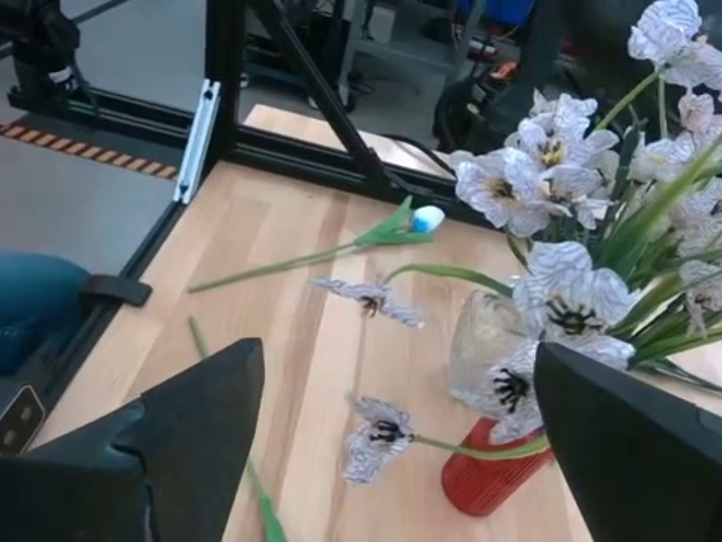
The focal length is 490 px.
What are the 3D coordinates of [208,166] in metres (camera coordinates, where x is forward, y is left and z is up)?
(0.626, 0.197, 0.135)

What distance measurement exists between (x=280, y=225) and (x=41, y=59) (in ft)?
1.183

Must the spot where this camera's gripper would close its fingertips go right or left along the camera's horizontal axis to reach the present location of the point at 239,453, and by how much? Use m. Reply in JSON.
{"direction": "left", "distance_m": 0.032}

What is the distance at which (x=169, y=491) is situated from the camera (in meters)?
0.062

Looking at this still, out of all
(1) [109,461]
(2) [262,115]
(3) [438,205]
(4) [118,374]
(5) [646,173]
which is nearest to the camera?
(1) [109,461]

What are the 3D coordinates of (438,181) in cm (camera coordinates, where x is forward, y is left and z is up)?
(69.1, -11.0, 12.7)

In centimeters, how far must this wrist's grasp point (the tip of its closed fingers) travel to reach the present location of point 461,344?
33.0

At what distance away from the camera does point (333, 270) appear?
544mm

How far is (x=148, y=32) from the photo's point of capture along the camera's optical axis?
2.852m

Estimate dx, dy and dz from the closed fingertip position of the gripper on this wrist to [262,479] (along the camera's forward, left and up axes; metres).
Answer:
(0.252, 0.084, -0.137)

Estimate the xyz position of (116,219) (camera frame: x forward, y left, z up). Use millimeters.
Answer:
(1690, 857, 181)

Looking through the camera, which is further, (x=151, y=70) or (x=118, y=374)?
(x=151, y=70)

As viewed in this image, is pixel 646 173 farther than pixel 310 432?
No

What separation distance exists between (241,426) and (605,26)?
38.4 cm

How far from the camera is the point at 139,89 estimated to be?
2360mm

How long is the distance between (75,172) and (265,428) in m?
1.812

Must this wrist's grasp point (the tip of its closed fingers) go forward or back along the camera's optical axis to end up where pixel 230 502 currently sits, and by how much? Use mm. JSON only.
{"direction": "back", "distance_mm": 23}

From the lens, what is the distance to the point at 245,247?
1.769ft

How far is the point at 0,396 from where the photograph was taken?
1.025 feet

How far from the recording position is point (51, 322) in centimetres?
49.0

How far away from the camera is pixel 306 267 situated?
1.766ft

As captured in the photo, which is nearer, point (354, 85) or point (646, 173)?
point (646, 173)

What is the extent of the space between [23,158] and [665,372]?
212.1cm

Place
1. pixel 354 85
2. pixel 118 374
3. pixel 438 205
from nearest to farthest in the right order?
pixel 118 374 < pixel 438 205 < pixel 354 85

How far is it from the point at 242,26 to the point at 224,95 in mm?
84

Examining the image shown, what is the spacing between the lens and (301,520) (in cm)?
34.7

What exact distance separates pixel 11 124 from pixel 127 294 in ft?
6.638
